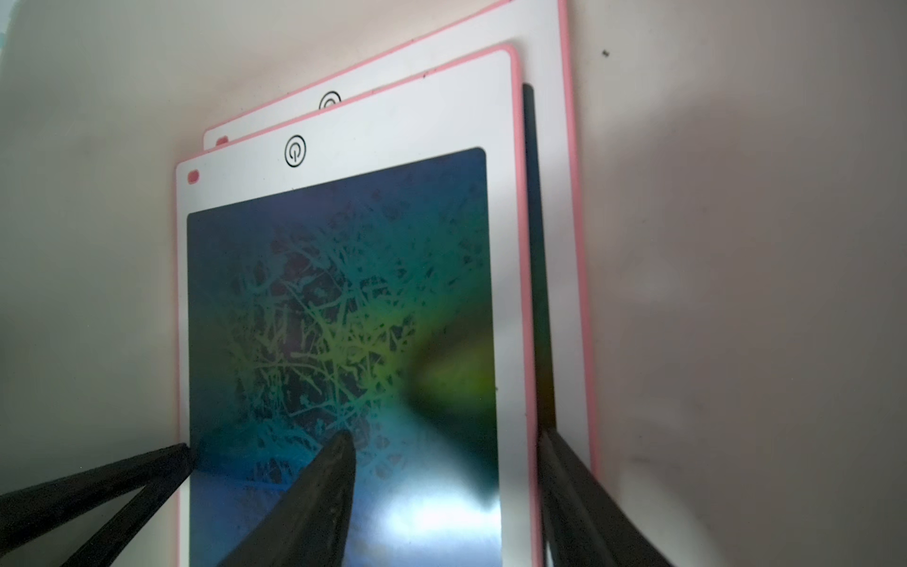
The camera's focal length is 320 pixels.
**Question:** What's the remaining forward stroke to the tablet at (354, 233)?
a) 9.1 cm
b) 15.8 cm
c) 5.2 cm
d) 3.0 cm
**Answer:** c) 5.2 cm

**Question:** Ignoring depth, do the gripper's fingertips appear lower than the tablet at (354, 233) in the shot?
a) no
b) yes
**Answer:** b) yes

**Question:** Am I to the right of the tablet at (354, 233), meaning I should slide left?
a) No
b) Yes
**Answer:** b) Yes

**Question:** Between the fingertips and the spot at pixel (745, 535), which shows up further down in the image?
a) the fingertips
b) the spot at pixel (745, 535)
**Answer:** b) the spot at pixel (745, 535)

